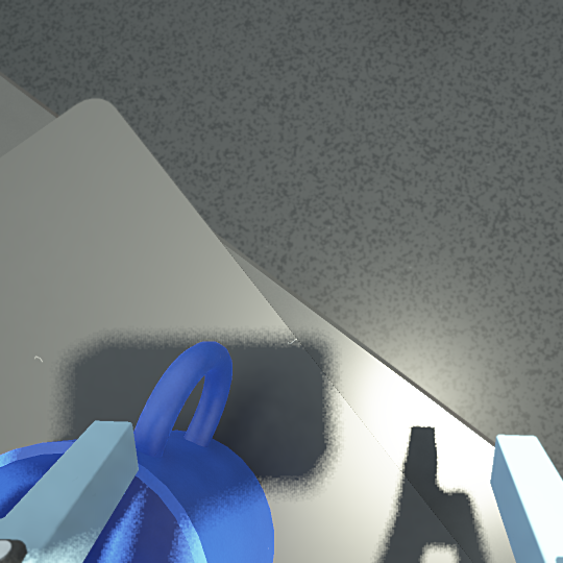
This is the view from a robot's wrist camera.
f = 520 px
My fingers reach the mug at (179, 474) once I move 40mm to the left, 19mm down and 14mm forward.
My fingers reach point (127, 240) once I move 96mm to the left, 21mm up and 120mm forward.
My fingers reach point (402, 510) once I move 29mm to the right, 70mm down and 56mm forward.
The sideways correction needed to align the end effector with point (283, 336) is 22mm to the left.
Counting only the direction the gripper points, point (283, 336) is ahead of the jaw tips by 95mm.
